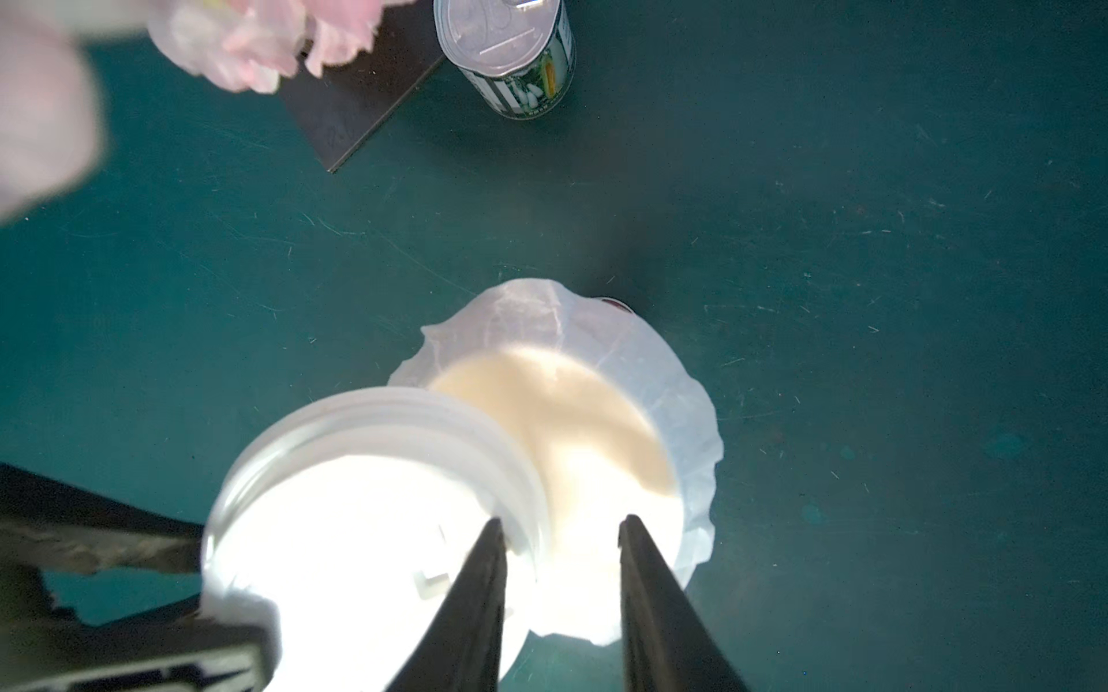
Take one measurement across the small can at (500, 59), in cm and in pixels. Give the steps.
Actual span ≈ 7.9 cm
Edges: (449, 59), (574, 59)
Span in the image = 574 − 449 = 125 px
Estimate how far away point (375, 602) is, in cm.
9.8
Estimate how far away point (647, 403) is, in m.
0.111
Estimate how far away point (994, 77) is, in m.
0.227
